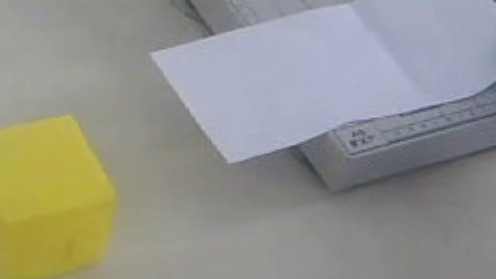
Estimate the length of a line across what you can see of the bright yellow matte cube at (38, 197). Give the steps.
Actual size ~ 8.2 cm
Endpoints: (19, 125), (59, 273)
Size in pixels = sqrt((59 - 19)**2 + (273 - 125)**2) = 153 px
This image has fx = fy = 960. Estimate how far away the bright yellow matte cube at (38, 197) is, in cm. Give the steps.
Distance from the camera = focal length * actual size / size in pixels = 960 * 8.2 / 153 = 51.5 cm
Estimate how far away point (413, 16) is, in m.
0.67
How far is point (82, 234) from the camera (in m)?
0.50
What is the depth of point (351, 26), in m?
0.65
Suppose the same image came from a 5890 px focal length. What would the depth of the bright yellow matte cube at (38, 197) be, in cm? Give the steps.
Distance from the camera = focal length * actual size / size in pixels = 5890 * 8.2 / 153 = 315.7 cm
